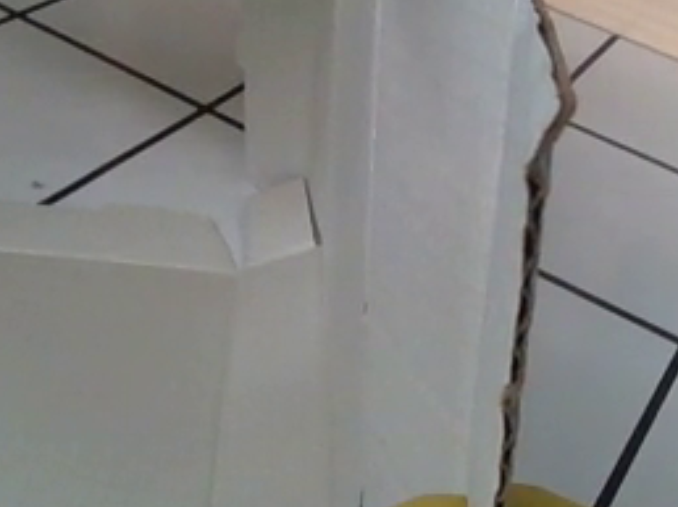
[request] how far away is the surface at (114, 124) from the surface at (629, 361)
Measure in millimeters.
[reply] Approximately 203 mm.
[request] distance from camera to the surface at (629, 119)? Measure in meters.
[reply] Its depth is about 0.446 m.
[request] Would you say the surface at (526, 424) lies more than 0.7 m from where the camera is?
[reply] No
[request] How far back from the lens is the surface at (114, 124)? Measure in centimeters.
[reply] About 39.0 cm from the camera.
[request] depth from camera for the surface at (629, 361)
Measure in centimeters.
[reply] It's about 32.7 cm away.
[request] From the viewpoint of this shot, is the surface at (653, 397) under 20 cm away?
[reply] No
